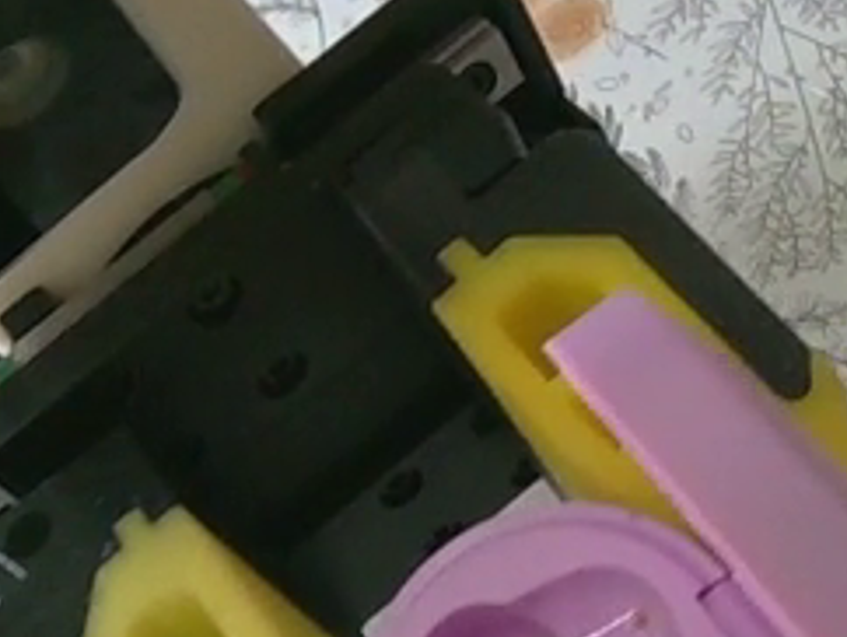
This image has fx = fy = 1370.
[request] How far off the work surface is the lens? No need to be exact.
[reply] The camera is at 32 centimeters.
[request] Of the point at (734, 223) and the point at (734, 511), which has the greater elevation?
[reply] The point at (734, 511) is higher.
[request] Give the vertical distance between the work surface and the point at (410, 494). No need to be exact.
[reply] Its height is 19 centimeters.
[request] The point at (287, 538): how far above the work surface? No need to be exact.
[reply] It's 19 centimeters up.
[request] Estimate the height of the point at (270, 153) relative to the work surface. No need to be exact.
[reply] Its height is 22 centimeters.
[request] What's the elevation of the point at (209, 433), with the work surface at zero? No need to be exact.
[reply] It's 21 centimeters up.
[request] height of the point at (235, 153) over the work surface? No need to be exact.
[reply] It's 22 centimeters up.
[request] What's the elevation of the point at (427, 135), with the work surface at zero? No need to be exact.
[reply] It's 22 centimeters up.
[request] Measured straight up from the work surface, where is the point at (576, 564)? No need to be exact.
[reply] It's 21 centimeters up.
